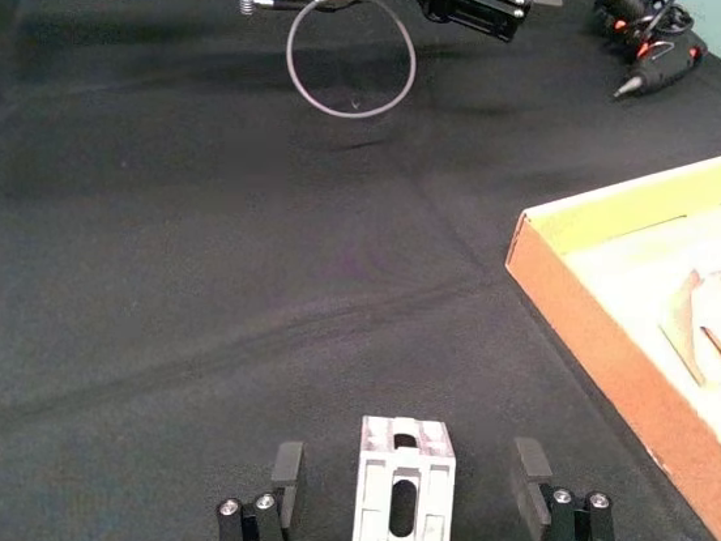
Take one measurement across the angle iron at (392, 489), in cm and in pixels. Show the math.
Real size ~ 3.4 cm
Edges: (356, 486), (452, 495)
Size in the image = sqrt((452 - 356)**2 + (495 - 486)**2) = 96 px
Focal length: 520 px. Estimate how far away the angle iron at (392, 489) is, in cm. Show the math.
Depth = focal length * real size / size in the image = 520 * 3.4 / 96 = 18.4 cm
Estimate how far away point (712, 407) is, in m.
0.234
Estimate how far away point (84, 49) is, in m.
0.408
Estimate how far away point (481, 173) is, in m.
0.338
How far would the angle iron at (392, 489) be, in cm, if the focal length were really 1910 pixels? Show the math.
Depth = focal length * real size / size in the image = 1910 * 3.4 / 96 = 67.6 cm
